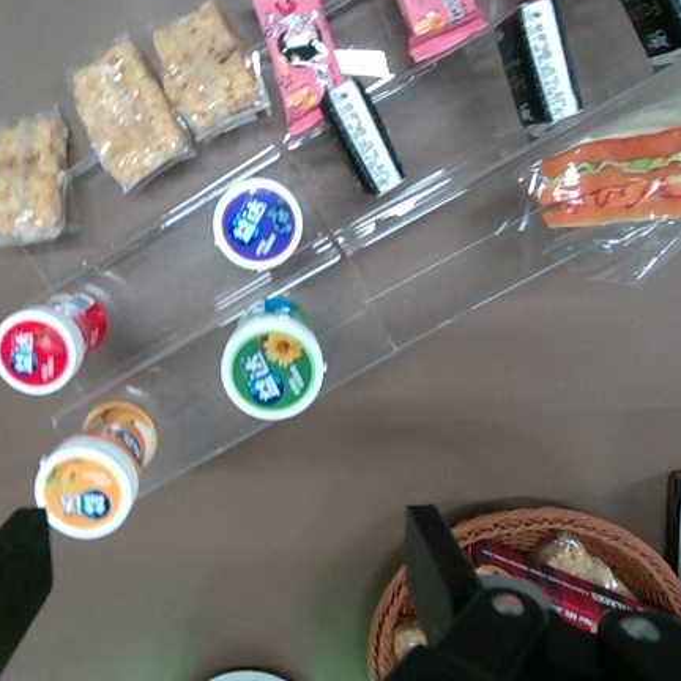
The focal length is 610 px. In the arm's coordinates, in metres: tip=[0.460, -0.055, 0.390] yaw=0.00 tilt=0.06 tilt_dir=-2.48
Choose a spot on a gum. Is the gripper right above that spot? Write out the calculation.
Gum: at (271, 366)
Going straight down, the gripper lands at: (269, 352)
Gap right in the picture ~ 0.001 m
Gap up in the picture ~ -0.008 m
Picture right, in the arm's axes = (cos(yaw), sin(yaw)) = (cos(0.00), sin(0.00)) = (1.000, 0.000)
Picture up, in the arm's axes = (-sin(yaw), cos(yaw)) = (0.000, 1.000)
Move = gap right * picture right + gap up * picture up = 0.001 * (1.000, 0.000) + (-0.008) * (0.000, 1.000) = (0.001, -0.008) m
New position = tip + move = (0.460, -0.055) + (0.001, -0.008) = (0.461, -0.063) m
Length of the move = sqrt(0.001**2 + (-0.008)**2) = 0.008 m
Lined up (within 0.02 m)? 0.008 < 0.02, so yes
